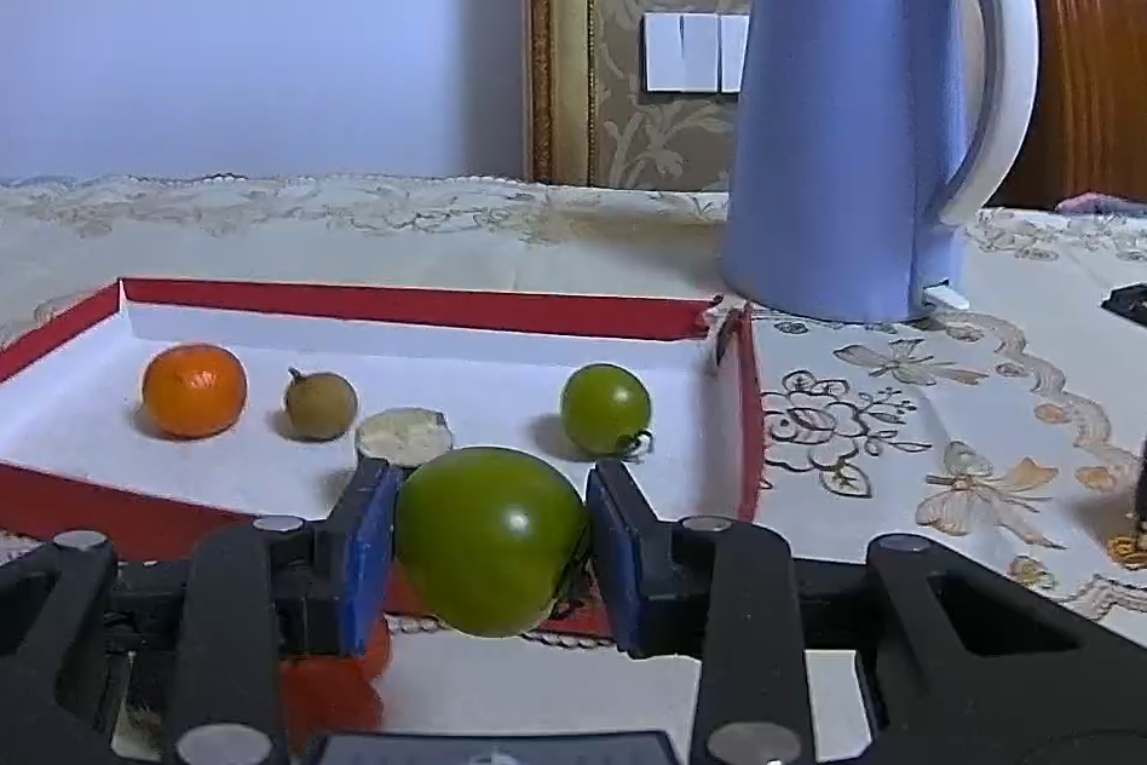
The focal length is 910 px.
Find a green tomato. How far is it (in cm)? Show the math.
Pixel: (490, 525)
Edges: (399, 492), (567, 579)
Apparent size = sqrt((567 - 399)**2 + (579 - 492)**2) = 189 px
Physical size ~ 2.8 cm
Depth = focal length * physical size / apparent size = 910 * 2.8 / 189 = 13.5 cm
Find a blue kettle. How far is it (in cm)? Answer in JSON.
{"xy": [860, 176], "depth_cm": 45.3}
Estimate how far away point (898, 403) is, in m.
0.371
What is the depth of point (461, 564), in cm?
12.5
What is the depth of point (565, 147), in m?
1.010
